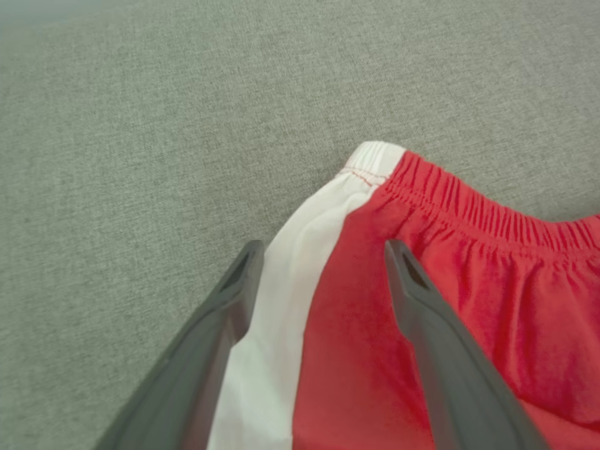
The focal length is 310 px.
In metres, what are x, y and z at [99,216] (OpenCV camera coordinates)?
(-0.086, -0.004, 0.135)

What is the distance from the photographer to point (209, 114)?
0.14m

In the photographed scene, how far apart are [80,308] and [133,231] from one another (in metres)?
0.04

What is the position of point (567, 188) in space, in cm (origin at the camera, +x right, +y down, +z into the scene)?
(12.7, -1.7, 13.3)

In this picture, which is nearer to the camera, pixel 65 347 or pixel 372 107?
pixel 65 347

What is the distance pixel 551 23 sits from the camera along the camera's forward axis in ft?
0.51

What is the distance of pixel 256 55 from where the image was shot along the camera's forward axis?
148 mm

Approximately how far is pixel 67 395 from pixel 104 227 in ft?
0.21

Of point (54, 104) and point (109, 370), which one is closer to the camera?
point (109, 370)

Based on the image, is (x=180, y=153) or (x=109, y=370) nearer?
(x=109, y=370)

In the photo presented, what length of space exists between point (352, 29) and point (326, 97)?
0.04 m

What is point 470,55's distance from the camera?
151 millimetres

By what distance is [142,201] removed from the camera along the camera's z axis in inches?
5.38

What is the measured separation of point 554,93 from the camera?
143mm

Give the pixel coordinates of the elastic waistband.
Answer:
(485, 212)

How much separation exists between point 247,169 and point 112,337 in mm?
86

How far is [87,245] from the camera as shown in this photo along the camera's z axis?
132 mm

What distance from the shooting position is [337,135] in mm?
143
